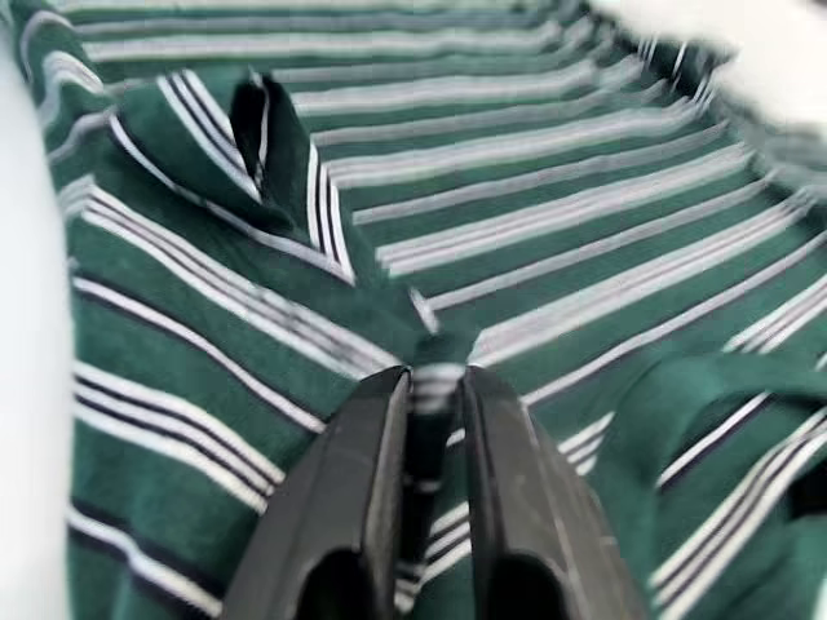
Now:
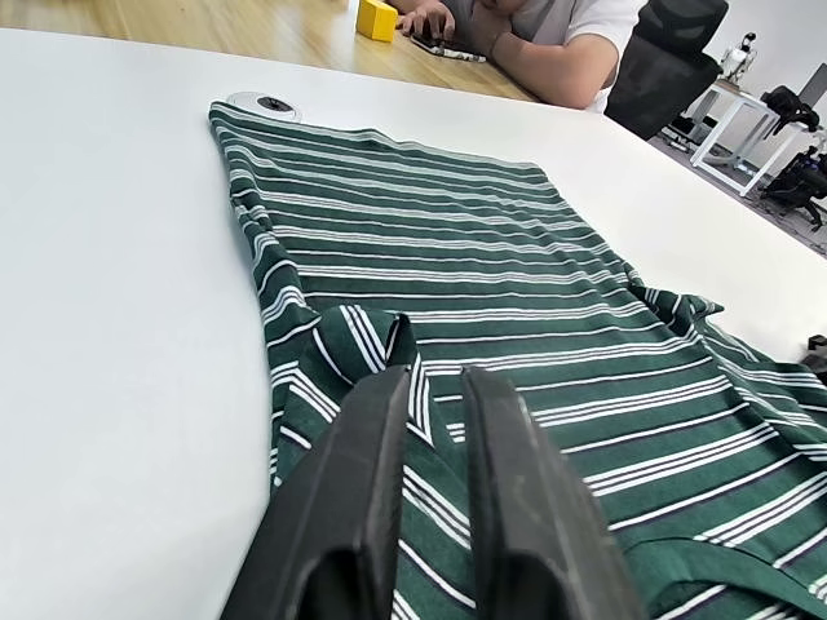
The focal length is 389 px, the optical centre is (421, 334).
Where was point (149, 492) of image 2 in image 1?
out of view
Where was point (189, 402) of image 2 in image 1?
out of view
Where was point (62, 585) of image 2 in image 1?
out of view
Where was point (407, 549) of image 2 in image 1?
hidden
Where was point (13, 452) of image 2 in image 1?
out of view
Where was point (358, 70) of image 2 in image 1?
out of view
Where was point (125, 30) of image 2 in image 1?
out of view
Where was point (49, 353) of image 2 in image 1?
out of view
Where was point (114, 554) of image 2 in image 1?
out of view
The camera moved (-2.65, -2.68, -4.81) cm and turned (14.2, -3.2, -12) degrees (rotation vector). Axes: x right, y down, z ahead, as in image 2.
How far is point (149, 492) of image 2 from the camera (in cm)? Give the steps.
Match in image 1: out of view, so can't triangulate
Depth ≈ 13.0 cm
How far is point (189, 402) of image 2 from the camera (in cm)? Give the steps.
Match in image 1: out of view, so can't triangulate
Depth ≈ 15.2 cm
